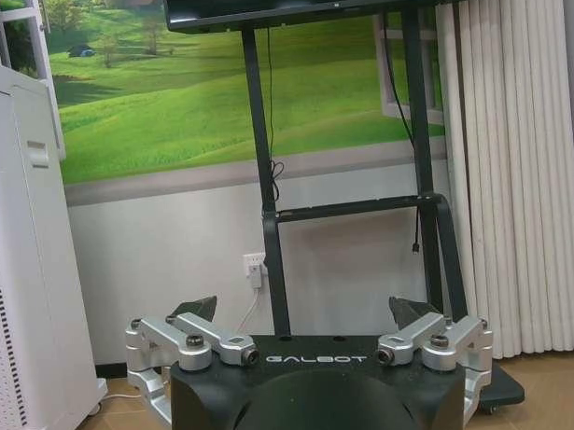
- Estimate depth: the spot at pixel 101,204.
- The z-distance from the camera to the spot at pixel 101,204 is 1.35 metres.
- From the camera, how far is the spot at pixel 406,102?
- The range from the camera to the spot at pixel 406,102 is 1.28 metres.
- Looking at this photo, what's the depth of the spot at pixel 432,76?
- The photo places the spot at pixel 432,76 at a depth of 1.25 metres.
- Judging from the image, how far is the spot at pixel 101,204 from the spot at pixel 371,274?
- Going straight from the spot at pixel 101,204 to the spot at pixel 371,274 covers 1.03 metres.
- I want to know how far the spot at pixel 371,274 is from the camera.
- The spot at pixel 371,274 is at a depth of 1.34 metres.
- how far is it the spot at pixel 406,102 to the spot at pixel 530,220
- In the real scene, the spot at pixel 406,102 and the spot at pixel 530,220 are separated by 0.56 metres, point to point.
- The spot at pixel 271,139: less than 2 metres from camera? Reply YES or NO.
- YES.
